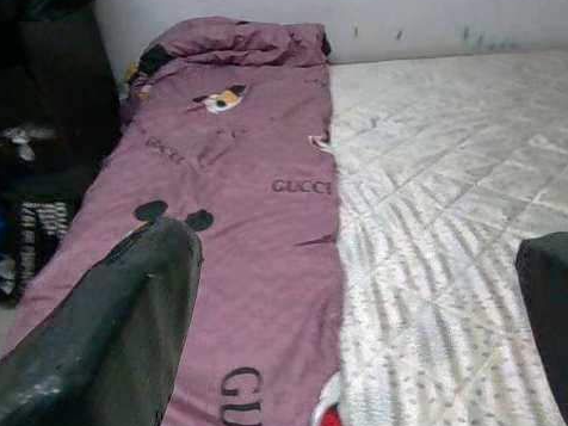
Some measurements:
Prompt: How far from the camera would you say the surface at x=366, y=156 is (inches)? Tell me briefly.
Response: Estimated at 36.0 inches.

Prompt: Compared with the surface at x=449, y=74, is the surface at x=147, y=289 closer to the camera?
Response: Yes

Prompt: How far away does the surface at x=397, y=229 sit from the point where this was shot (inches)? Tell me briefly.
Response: Estimated at 28.5 inches.

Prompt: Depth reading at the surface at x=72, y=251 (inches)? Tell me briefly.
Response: Approximately 29.6 inches.

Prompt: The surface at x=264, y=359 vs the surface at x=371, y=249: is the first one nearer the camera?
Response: Yes

